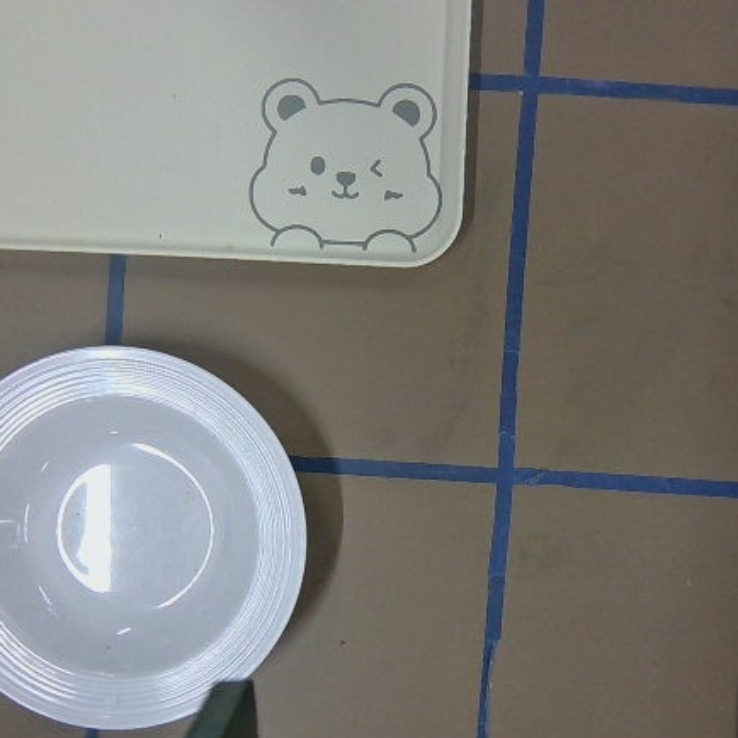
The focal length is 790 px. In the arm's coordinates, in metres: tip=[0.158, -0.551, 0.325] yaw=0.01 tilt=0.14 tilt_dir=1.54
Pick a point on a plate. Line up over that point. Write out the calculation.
Plate: pixel (114, 536)
Spot straight below the gripper: (453, 518)
Error right in the image ≈ -0.206 m
Error up in the image ≈ -0.005 m
Image right, in the arm's axes = (cos(yaw), sin(yaw)) = (cos(0.01), sin(0.01)) = (1.000, 0.010)
Image up, in the arm's axes = (-sin(yaw), cos(yaw)) = (-0.010, 1.000)
Move = error right × image right + error up × image up = -0.206 × (1.000, 0.010) + (-0.005) × (-0.010, 1.000) = (-0.206, -0.007) m
Goal = tip + move = (0.158, -0.551) + (-0.206, -0.007) = (-0.048, -0.558) m
Distance to move = √((-0.206)² + (-0.007)²) = 0.206 m
Already lined up (within 0.02 m)? 0.206 ≥ 0.02, so no
